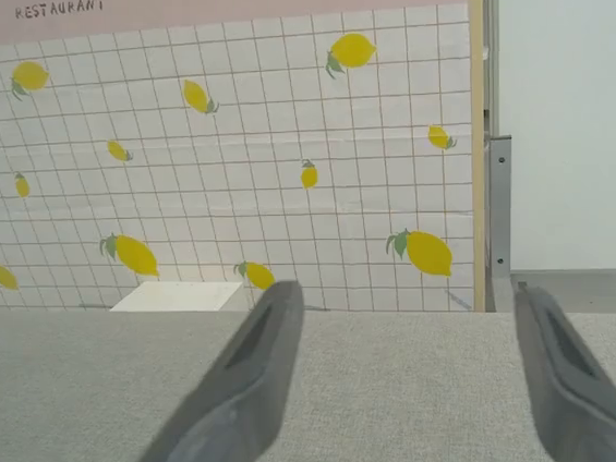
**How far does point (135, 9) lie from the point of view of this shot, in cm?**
About 95.3 cm

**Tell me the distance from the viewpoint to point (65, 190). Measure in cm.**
About 113.7 cm

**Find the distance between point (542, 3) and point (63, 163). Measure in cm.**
About 93.8 cm

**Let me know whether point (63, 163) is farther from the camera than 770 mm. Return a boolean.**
True

